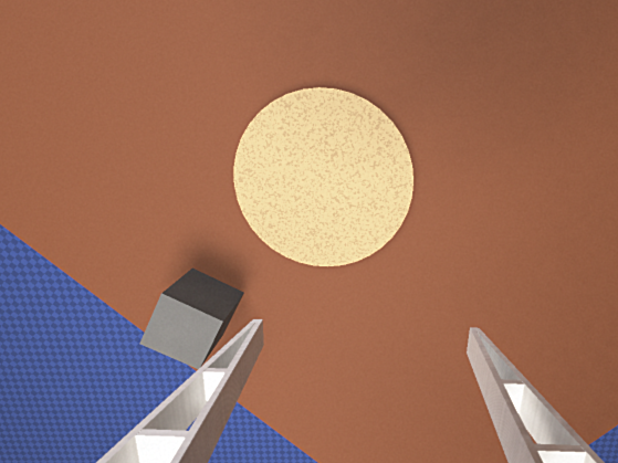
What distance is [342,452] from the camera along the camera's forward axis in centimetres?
27.3

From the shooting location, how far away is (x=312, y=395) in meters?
0.262

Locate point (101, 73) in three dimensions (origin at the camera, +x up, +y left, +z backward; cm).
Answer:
(8.6, 10.9, -22.1)

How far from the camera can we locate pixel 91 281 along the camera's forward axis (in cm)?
26.2

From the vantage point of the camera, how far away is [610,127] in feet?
0.587

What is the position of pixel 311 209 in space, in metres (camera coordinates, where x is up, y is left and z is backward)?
(0.013, -0.004, -0.219)

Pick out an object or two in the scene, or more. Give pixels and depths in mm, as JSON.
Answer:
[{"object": "coaster", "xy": [323, 177], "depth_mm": 212}, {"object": "block", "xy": [191, 317], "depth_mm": 215}]

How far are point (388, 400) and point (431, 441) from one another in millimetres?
49

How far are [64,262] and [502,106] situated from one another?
28.3 cm

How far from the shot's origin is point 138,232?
0.807ft

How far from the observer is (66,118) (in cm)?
23.2

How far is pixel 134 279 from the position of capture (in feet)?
0.841

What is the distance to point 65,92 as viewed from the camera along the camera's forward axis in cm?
22.8

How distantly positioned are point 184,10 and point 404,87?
0.401ft
